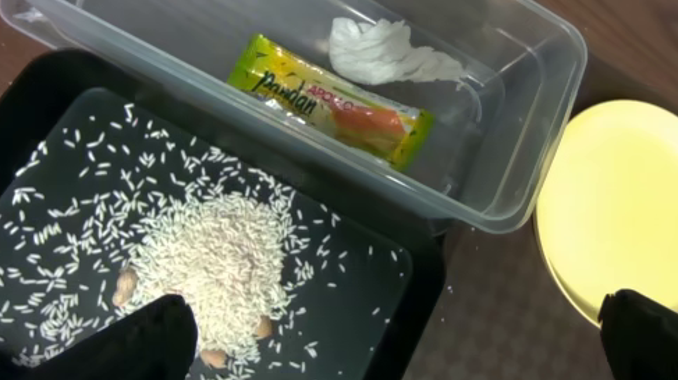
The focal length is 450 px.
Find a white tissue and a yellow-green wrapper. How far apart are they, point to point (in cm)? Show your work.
White tissue: at (373, 57), depth ≈ 30.3 cm
Yellow-green wrapper: at (383, 127), depth ≈ 31.0 cm
Offset across the image ≈ 4.7 cm
Depth offset = 31.0 − 30.3 = 0.7 cm
Total distance = √(offset across the image² + depth offset²) = √(4.7² + 0.7²) = 4.8 cm
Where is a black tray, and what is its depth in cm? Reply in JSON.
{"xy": [71, 92], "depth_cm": 28.1}
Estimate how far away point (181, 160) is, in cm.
29.2
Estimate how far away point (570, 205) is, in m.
0.351
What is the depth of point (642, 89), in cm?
38.8
